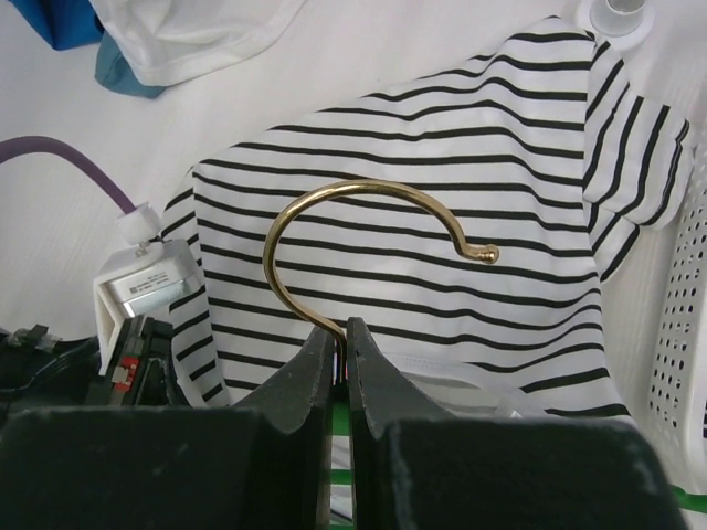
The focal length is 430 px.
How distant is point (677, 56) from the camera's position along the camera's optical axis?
1.096 feet

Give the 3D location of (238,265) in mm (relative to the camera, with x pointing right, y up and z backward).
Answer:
(-93, 3, -350)

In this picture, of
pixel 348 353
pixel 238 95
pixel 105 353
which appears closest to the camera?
pixel 348 353

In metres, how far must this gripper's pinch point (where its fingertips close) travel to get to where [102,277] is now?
0.135

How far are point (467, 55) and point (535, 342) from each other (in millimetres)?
236

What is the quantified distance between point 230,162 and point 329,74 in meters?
0.112

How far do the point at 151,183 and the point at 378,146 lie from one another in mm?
196

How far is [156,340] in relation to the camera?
0.250m

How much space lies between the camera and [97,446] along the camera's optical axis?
32 mm

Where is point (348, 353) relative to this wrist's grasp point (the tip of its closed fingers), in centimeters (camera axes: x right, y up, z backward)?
(0.2, -0.2, 3.9)

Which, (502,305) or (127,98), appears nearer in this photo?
(502,305)

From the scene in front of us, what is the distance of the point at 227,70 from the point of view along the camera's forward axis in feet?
1.228

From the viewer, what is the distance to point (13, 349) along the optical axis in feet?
0.745

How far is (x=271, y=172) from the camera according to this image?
1.174 feet

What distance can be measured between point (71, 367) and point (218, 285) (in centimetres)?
13.1

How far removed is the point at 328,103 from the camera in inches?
14.20

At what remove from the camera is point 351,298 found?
33.9cm

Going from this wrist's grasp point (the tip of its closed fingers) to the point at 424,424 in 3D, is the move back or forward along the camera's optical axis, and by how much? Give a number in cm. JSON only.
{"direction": "back", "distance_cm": 11.5}

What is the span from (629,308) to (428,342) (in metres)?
0.150

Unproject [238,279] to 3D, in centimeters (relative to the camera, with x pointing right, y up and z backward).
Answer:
(-9.3, -0.9, -34.8)

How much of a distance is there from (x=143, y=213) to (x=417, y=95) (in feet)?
0.755

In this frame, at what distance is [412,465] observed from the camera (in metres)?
0.032

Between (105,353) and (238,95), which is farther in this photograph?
(238,95)

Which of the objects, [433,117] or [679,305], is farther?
[433,117]

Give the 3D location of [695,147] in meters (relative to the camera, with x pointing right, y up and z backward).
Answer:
(0.257, 0.091, -0.321)

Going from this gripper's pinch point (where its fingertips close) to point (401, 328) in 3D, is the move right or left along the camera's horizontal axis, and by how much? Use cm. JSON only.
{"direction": "right", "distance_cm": 4.1}

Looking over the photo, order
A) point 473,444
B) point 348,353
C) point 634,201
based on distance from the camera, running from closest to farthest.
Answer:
point 473,444, point 348,353, point 634,201
